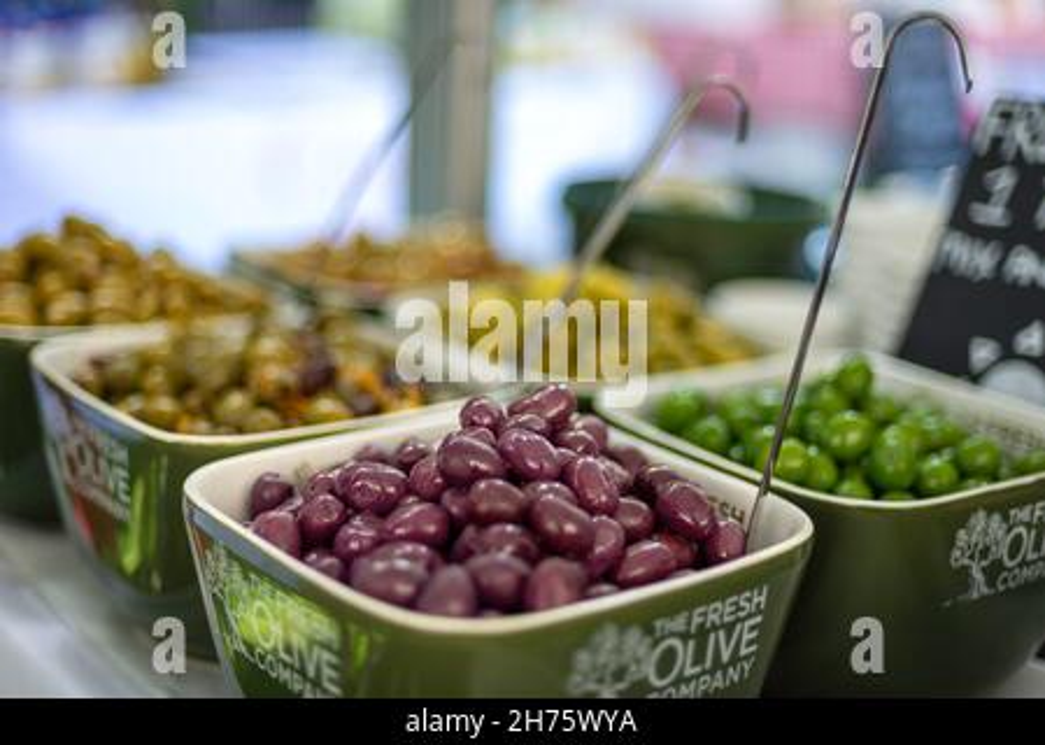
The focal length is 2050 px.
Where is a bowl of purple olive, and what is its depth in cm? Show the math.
Location: (492, 562)
Edge pixels: (194, 552), (804, 566)
Span in pixels = √((804 - 194)² + (566 - 552)²) = 610 px
True span ≈ 23.0 cm
Depth = focal length · true span / span in pixels = 2050 · 23.0 / 610 = 77.3 cm
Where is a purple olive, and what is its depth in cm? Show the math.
Location: (389, 578)
Edge pixels: (350, 573), (424, 583)
Span in pixels = √((424 - 350)² + (583 - 573)²) = 75 px
True span ≈ 2.7 cm
Depth = focal length · true span / span in pixels = 2050 · 2.7 / 75 = 73.8 cm
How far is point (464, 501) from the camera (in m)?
0.785
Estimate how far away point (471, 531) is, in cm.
77.1
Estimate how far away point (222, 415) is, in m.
0.961
